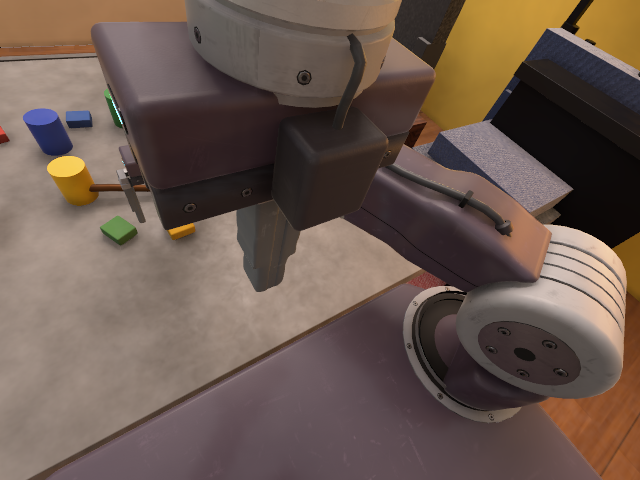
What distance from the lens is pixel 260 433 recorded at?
0.842 ft

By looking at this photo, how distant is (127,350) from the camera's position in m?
0.512

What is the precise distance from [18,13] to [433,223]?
10.133 ft

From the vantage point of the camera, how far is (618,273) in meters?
0.233

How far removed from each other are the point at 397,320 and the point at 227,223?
1.572 ft

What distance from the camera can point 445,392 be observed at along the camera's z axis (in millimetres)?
308

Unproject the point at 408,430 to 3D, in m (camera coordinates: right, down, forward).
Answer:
(0.080, 0.171, 0.281)

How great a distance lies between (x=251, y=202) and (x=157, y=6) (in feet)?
10.207

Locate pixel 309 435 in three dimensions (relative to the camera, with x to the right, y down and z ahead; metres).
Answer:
(-0.009, 0.164, 0.263)

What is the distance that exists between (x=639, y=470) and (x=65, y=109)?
247.4 cm

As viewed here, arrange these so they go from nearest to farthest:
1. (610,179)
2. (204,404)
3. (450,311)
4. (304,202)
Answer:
1. (304,202)
2. (204,404)
3. (450,311)
4. (610,179)

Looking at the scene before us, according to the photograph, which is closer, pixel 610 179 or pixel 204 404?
pixel 204 404

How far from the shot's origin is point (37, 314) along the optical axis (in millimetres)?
515

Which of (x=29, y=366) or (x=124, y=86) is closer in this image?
(x=124, y=86)

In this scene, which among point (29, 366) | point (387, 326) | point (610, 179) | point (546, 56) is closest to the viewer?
point (387, 326)

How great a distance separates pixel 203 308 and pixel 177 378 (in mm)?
123

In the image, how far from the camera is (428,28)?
207.4 centimetres

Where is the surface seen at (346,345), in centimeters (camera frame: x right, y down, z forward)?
(2.7, 10.6, 31.6)

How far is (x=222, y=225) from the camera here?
2.284 feet

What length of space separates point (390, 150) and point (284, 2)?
3.44 inches

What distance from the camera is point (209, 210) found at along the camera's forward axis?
0.113 meters

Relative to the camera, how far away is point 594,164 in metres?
1.295

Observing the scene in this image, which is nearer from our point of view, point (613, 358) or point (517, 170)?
point (613, 358)
